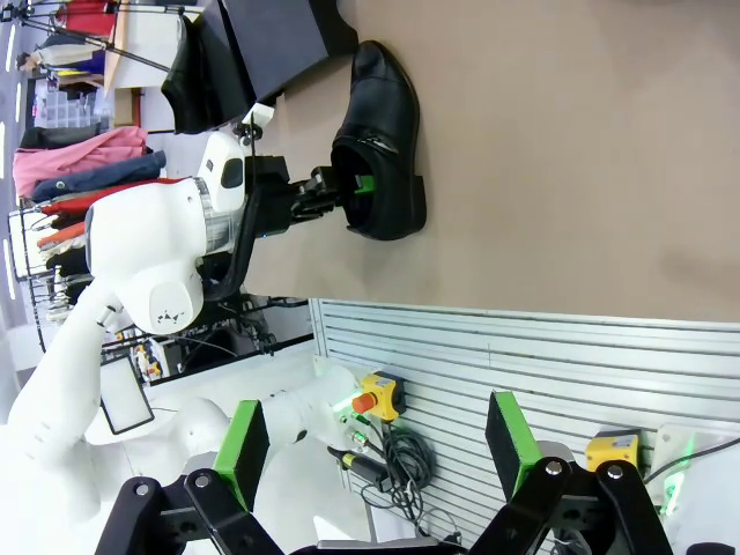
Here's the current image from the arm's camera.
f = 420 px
camera to the surface at (287, 154) longer than camera to the surface at (532, 320)?
[A] Yes [B] No
Answer:
A
camera to the surface at (65, 108) longer than camera to the surface at (460, 343)?
[A] No [B] Yes
Answer:
B
camera to the surface at (453, 156) longer than camera to the surface at (641, 192)?
[A] Yes [B] No
Answer:
A
Kindly provide the distance between the surface at (460, 343) and the surface at (453, 156).
[A] 158 centimetres [B] 16 centimetres [C] 74 centimetres [D] 35 centimetres
Answer:
D
